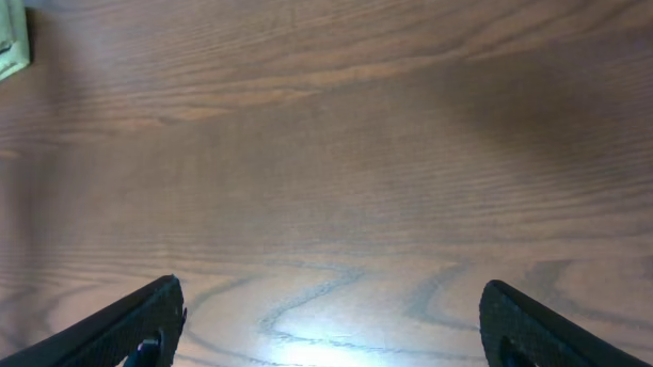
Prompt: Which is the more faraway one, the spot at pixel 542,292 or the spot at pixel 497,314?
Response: the spot at pixel 542,292

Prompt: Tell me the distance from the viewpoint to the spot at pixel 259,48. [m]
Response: 0.389 m

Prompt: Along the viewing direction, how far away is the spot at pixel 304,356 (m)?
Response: 0.311 m

